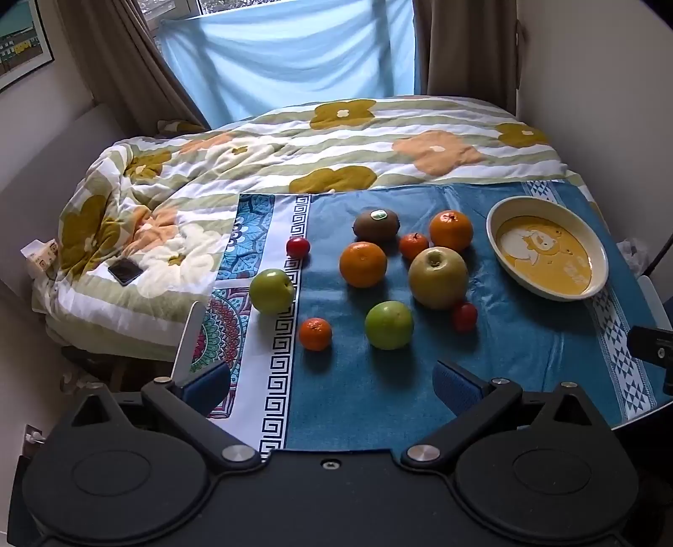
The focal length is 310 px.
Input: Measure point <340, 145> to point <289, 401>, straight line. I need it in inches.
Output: Close to 37.2 in.
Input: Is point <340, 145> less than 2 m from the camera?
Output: Yes
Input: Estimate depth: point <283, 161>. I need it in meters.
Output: That's 1.016 m.
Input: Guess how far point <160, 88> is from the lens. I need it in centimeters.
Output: Around 126.9 cm.
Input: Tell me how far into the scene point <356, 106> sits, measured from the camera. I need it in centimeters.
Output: I'd estimate 119.5 cm.
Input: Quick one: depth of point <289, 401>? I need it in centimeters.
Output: That's 33.1 cm.
